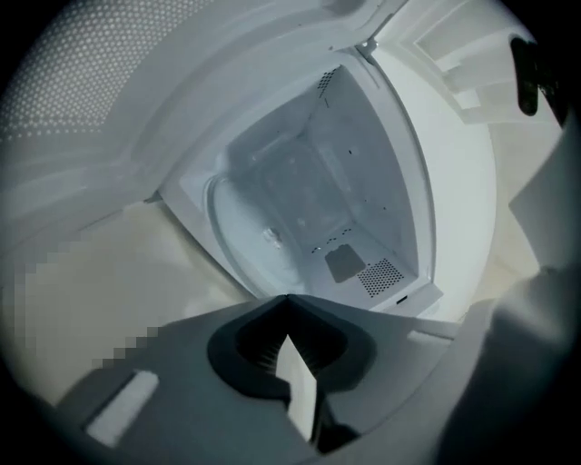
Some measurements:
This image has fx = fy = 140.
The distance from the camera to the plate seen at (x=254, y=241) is 19.2 cm.
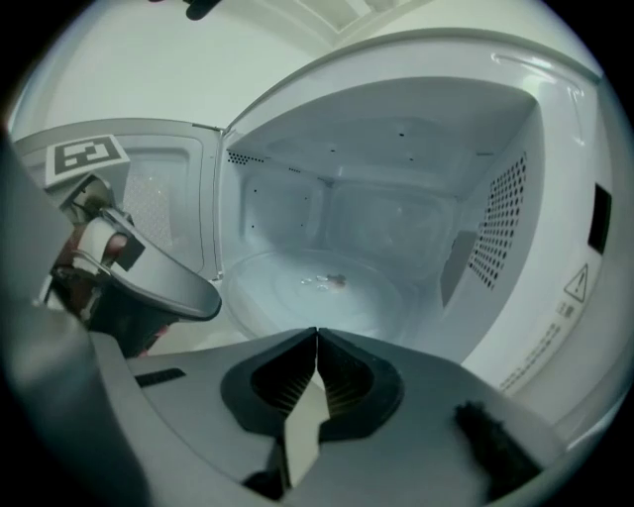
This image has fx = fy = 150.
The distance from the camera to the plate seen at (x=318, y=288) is 21.9 cm.
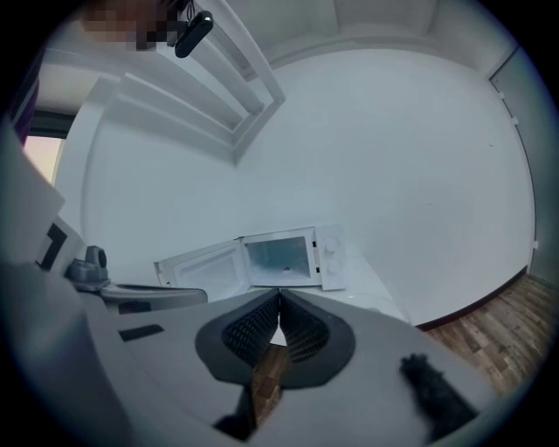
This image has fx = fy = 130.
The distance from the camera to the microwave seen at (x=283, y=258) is 81.9 cm.
